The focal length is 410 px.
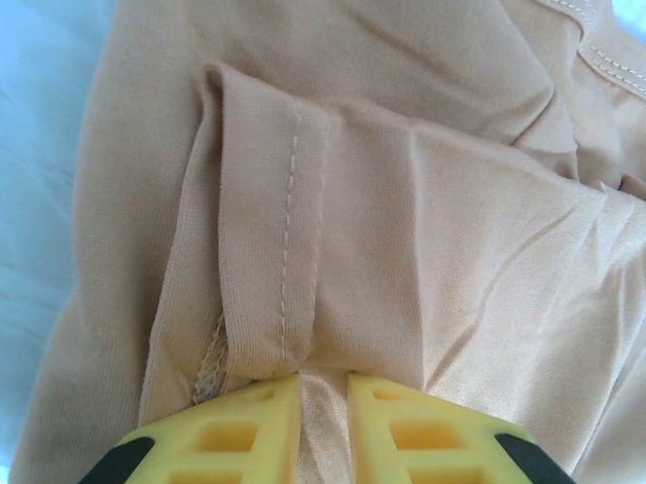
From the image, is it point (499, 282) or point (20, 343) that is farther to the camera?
point (499, 282)

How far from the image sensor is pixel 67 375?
0.234 ft

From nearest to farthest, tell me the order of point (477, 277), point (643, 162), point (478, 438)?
point (478, 438) < point (477, 277) < point (643, 162)

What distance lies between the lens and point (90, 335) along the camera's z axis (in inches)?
2.89

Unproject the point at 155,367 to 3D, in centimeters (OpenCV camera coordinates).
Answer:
(-3.1, 2.4, 7.5)

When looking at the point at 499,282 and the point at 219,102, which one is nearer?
the point at 219,102

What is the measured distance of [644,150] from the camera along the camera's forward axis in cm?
14.1

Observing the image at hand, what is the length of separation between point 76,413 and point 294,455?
0.142 ft

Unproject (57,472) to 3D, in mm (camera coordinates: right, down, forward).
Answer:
(-48, 42, 72)

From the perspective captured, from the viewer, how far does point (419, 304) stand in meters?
0.103

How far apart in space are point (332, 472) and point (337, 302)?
0.041m

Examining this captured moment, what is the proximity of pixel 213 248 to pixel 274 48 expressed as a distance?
0.145 feet

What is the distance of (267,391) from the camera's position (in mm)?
80

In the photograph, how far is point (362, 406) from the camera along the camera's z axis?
2.92 inches

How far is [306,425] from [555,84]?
119mm

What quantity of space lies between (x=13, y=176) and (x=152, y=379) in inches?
1.82

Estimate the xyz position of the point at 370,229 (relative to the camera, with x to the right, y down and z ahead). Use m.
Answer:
(0.012, -0.003, 0.098)

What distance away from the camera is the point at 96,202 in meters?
0.074

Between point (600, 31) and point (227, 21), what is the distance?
115 mm

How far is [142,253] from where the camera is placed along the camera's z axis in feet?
0.255

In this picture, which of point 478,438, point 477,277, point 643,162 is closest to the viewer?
point 478,438

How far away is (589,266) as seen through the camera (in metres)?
0.142
